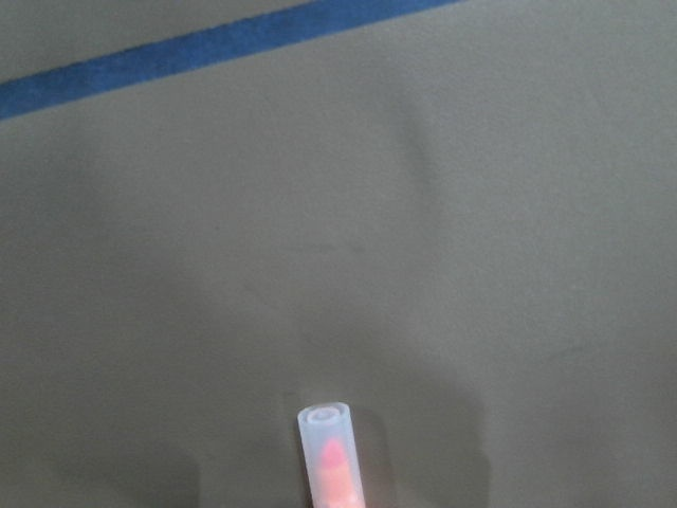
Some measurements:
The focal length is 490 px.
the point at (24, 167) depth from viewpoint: 14.5 centimeters
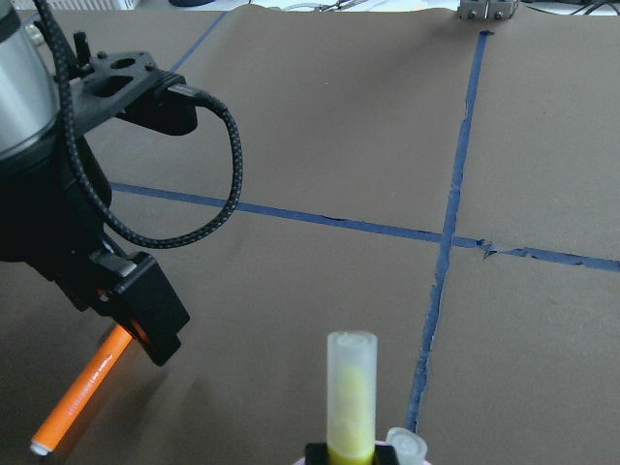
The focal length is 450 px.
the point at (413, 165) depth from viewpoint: 43.7 centimeters
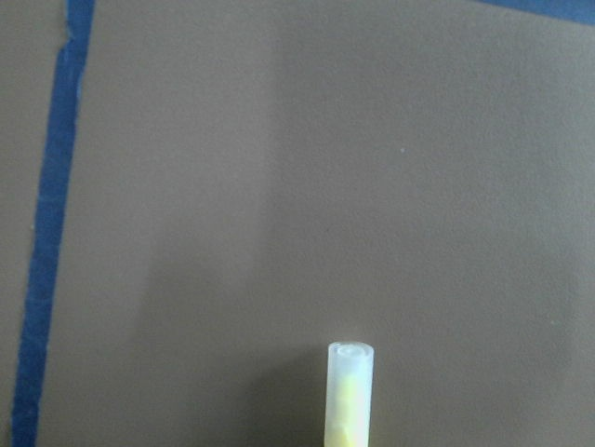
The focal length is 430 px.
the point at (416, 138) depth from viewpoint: 15.0 centimeters
